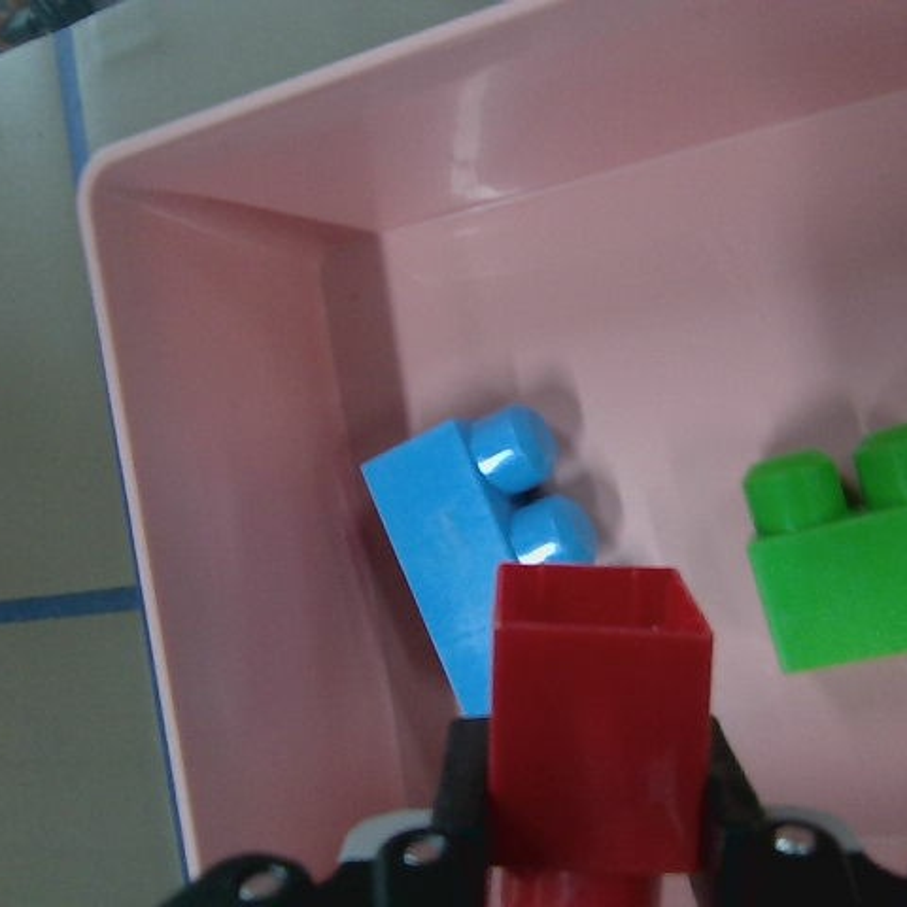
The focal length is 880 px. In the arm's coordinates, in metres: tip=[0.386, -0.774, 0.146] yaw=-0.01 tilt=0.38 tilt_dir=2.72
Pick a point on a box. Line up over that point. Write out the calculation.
Box: at (726, 235)
Going straight down, the gripper lands at: (582, 769)
Offset right in the image ≈ 0.014 m
Offset up in the image ≈ 0.130 m
Image right, in the arm's axes = (cos(yaw), sin(yaw)) = (cos(-0.01), sin(-0.01)) = (1.000, -0.010)
Image up, in the arm's axes = (-sin(yaw), cos(yaw)) = (0.010, 1.000)
Move = offset right × image right + offset up × image up = 0.014 × (1.000, -0.010) + 0.130 × (0.010, 1.000) = (0.015, 0.130) m
Goal = tip + move = (0.386, -0.774) + (0.015, 0.130) = (0.401, -0.644) m
Length of the move = √(0.015² + 0.130²) = 0.131 m
Lined up to begin with (within 0.02 m)? 0.131 ≥ 0.02, so no
